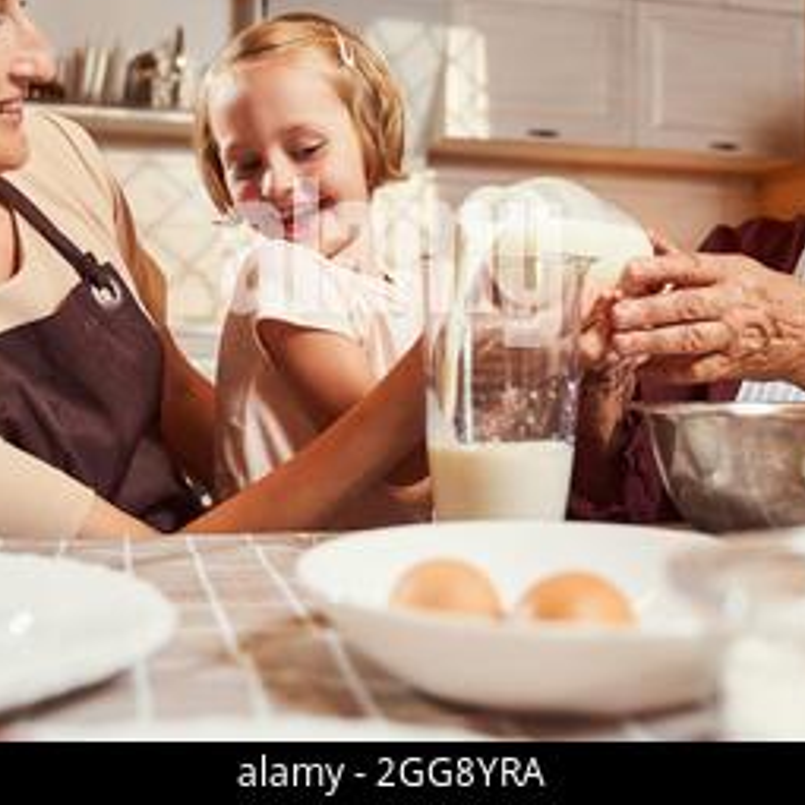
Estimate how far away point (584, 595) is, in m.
0.401
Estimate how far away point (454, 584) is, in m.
0.420
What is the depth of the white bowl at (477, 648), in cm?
33.9
